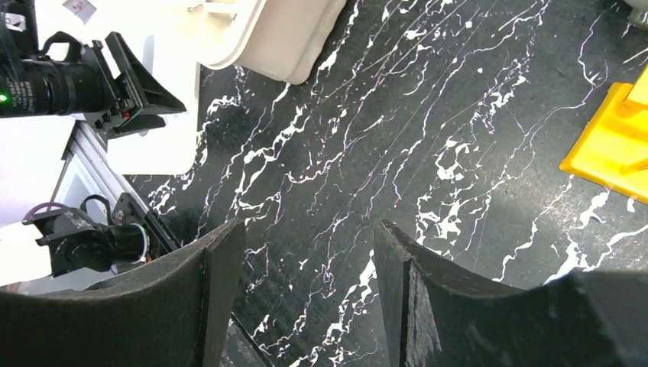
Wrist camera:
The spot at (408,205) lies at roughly 0.343 meters from the camera.
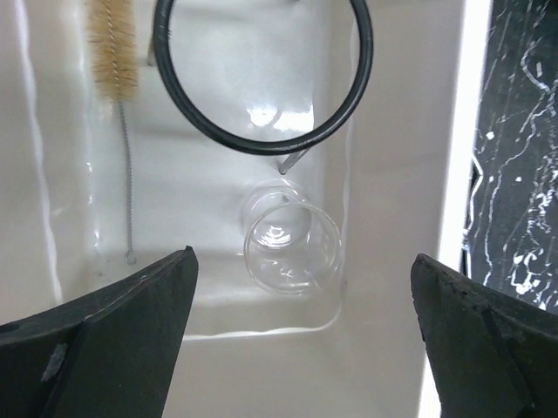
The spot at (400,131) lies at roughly 0.173 meters from the camera.
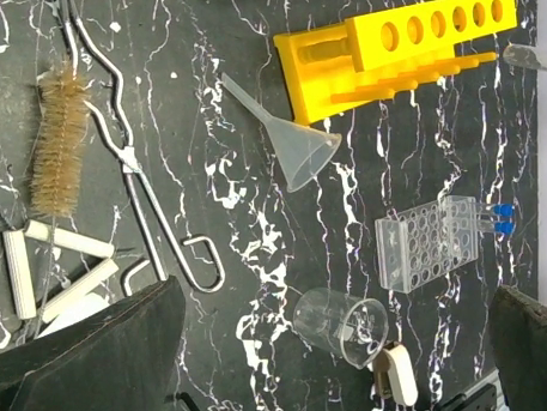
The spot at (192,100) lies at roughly 0.400 meters from the camera.
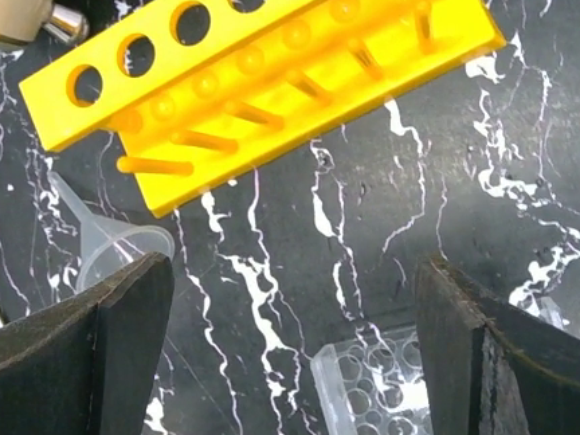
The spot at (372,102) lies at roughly 0.328 meters from the camera.
